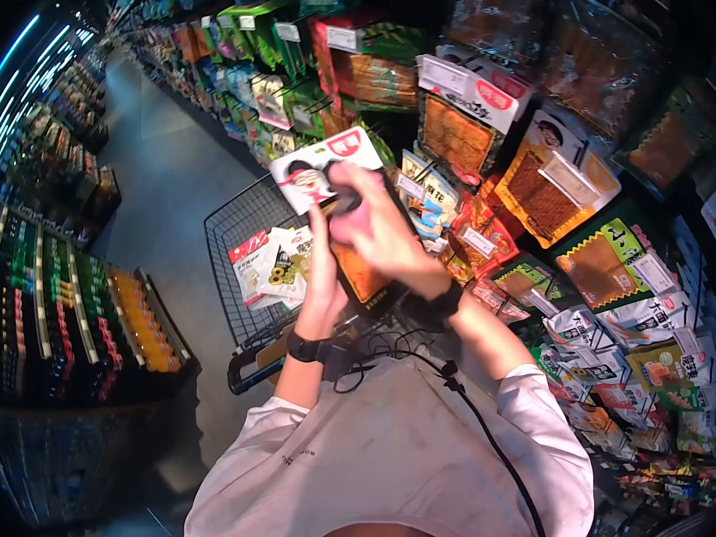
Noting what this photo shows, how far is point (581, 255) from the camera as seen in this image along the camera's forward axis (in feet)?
1.29

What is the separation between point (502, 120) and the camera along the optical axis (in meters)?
0.32

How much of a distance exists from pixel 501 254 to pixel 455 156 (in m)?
0.27

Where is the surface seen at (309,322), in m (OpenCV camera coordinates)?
(-0.064, 0.070, 0.349)

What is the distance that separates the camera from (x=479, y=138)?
1.304ft

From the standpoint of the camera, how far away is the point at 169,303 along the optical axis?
5.820 ft

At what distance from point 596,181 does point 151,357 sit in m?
1.94

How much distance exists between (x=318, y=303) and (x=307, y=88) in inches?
30.35

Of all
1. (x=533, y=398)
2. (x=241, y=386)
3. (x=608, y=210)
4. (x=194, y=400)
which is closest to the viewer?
(x=533, y=398)

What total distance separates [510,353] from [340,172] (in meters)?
0.36

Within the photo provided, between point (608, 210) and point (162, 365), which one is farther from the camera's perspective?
point (162, 365)

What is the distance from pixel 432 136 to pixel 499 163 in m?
0.17

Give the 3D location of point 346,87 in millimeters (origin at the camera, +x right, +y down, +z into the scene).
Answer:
(-35, -488, 623)

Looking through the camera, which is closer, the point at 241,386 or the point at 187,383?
the point at 241,386

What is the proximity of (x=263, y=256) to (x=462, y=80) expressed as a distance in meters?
0.84

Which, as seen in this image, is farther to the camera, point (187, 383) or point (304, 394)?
point (187, 383)

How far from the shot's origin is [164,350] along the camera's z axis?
137.0 centimetres

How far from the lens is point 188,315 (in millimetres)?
1734

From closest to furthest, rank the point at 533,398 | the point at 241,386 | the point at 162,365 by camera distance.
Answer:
the point at 533,398
the point at 241,386
the point at 162,365

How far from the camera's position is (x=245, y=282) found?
0.93 m

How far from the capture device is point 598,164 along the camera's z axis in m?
0.26

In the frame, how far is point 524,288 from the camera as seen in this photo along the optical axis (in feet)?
2.25

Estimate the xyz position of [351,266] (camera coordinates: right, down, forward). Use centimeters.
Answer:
(-0.9, -0.2, 38.2)
